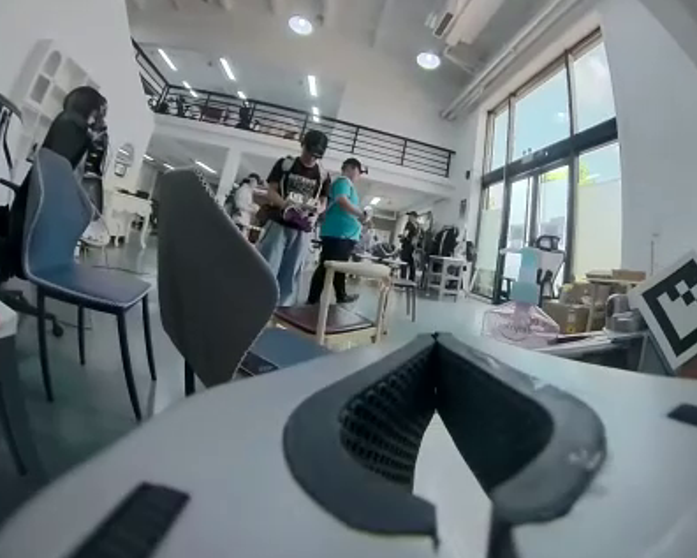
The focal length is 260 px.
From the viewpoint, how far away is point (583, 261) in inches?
97.46

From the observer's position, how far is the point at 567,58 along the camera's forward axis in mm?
2180

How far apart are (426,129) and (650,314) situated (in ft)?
22.129

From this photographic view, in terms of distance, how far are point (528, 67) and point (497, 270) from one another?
148.68 inches

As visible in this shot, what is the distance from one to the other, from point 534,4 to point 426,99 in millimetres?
3457

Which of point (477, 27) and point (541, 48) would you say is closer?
point (541, 48)

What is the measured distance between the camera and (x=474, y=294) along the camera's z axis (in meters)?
4.931

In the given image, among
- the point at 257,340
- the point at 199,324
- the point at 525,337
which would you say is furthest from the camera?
the point at 257,340

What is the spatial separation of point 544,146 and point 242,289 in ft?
14.656

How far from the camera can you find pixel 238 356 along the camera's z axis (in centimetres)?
44.5

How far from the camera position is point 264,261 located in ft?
1.447

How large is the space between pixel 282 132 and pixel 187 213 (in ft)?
20.223

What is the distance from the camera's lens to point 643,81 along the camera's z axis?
107.7 cm

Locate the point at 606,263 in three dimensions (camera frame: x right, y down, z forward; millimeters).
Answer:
(2841, 5, 2142)

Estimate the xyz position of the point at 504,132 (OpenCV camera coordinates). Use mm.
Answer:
(3019, -2846, 4114)

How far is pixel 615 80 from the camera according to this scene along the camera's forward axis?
4.578 ft

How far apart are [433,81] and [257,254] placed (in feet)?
23.514

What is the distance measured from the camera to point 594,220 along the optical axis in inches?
89.82

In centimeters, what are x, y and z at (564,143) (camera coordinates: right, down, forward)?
(294.5, -178.2, 255.6)

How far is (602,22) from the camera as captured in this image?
4.131 ft

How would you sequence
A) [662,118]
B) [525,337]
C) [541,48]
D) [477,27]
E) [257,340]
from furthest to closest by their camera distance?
[477,27], [541,48], [662,118], [257,340], [525,337]

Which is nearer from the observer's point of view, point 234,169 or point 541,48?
point 541,48

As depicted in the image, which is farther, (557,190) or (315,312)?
(557,190)
